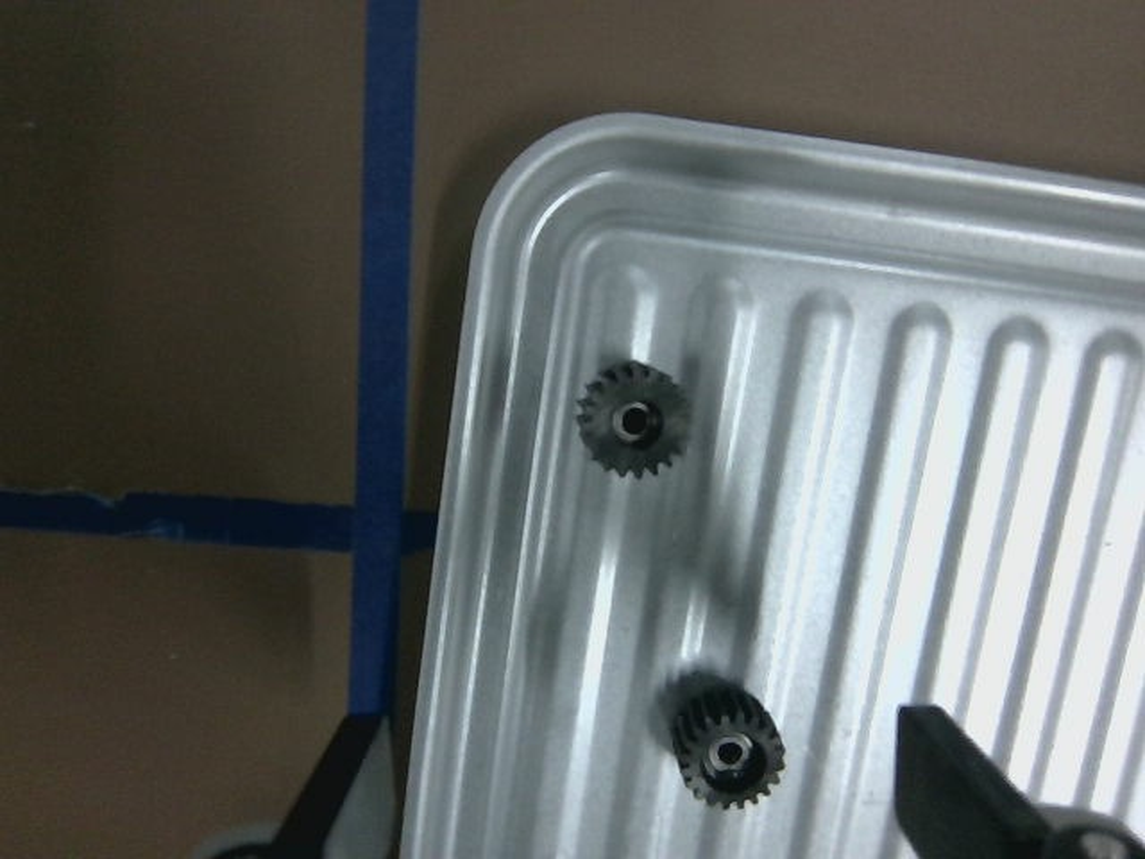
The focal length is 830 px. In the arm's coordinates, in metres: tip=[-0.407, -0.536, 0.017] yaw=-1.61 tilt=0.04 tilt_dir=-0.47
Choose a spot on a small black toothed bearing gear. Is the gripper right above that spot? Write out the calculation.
Small black toothed bearing gear: at (725, 738)
Where the gripper would land: (627, 677)
Offset right in the image ≈ 0.020 m
Offset up in the image ≈ -0.011 m
Image right, in the arm's axes = (cos(yaw), sin(yaw)) = (cos(-1.61), sin(-1.61)) = (-0.039, -0.999)
Image up, in the arm's axes = (-sin(yaw), cos(yaw)) = (0.999, -0.039)
Move = offset right * image right + offset up * image up = 0.020 * (-0.039, -0.999) + (-0.011) * (0.999, -0.039) = (-0.012, -0.020) m
Goal = tip + move = (-0.407, -0.536) + (-0.012, -0.020) = (-0.419, -0.556) m
Distance to move = sqrt((-0.012)^2 + (-0.020)^2) = 0.023 m
Lined up (within 0.02 m)? 0.023 >= 0.02, so no
